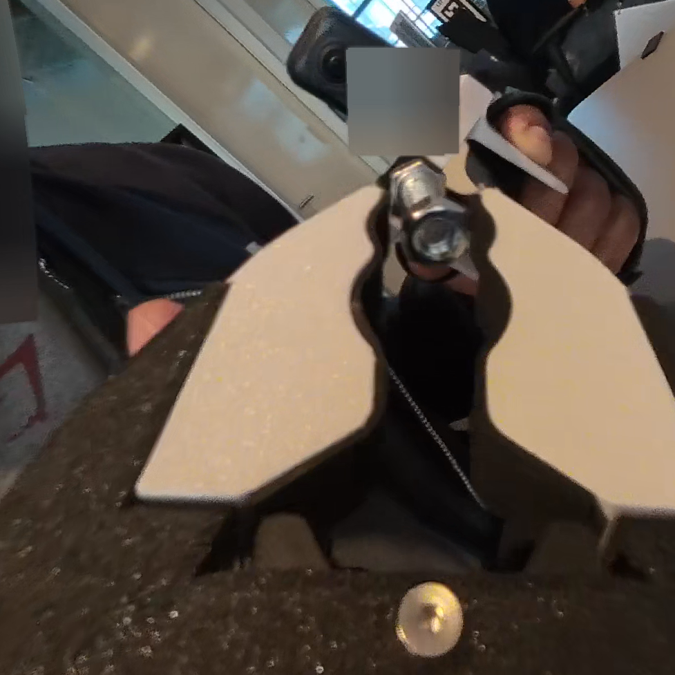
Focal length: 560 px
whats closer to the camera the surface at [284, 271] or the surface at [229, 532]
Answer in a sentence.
The nearer to the camera, of the surface at [284, 271] and the surface at [229, 532], is the surface at [229, 532].

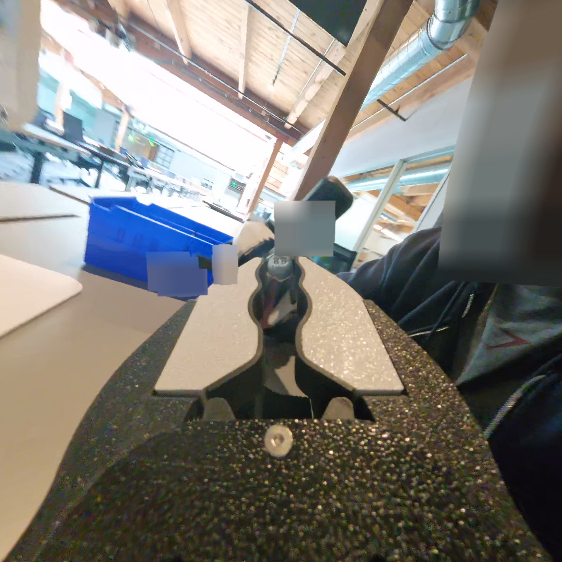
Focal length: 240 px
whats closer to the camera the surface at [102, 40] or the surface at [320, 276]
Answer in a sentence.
The nearer to the camera, of the surface at [102, 40] and the surface at [320, 276], is the surface at [320, 276].

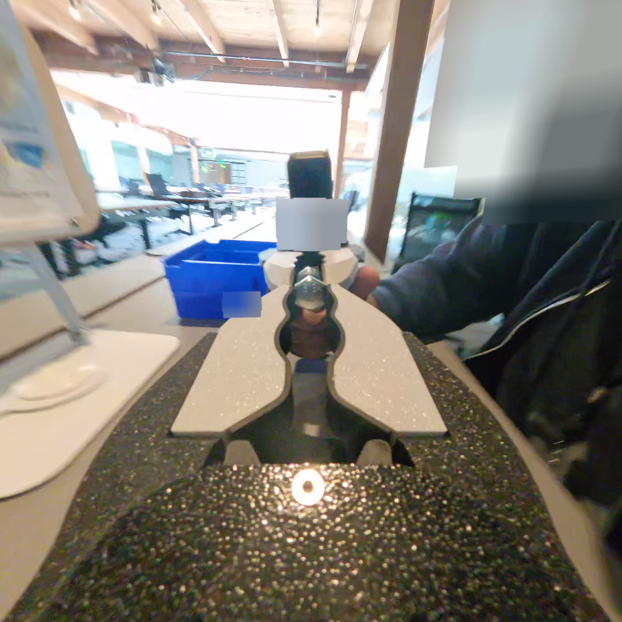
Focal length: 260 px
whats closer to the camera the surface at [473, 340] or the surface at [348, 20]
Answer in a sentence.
The nearer to the camera, of the surface at [473, 340] and the surface at [348, 20], is the surface at [473, 340].

